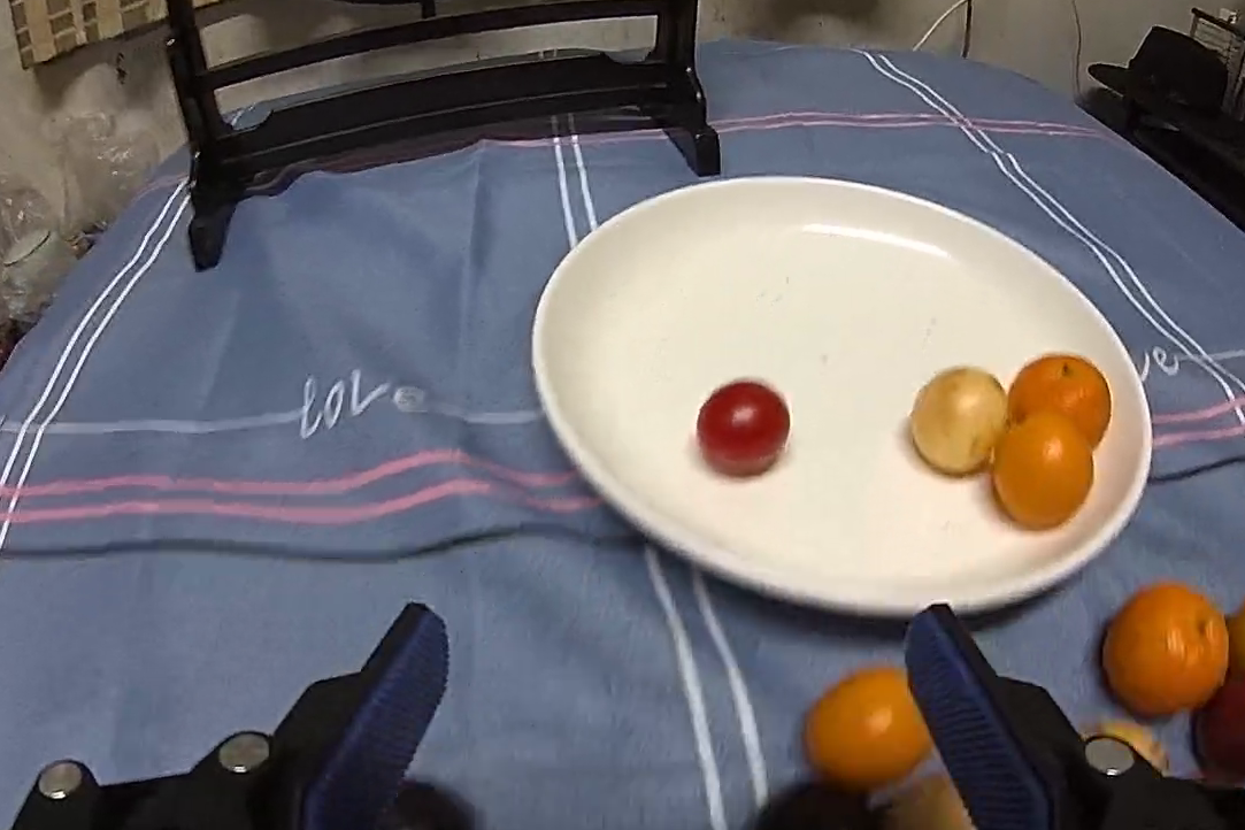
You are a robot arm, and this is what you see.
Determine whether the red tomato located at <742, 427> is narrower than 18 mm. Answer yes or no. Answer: No.
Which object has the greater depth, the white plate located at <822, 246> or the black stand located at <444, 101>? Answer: black stand
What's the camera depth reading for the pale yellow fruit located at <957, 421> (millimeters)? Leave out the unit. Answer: 236
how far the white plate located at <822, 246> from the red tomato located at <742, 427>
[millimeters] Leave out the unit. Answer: 155
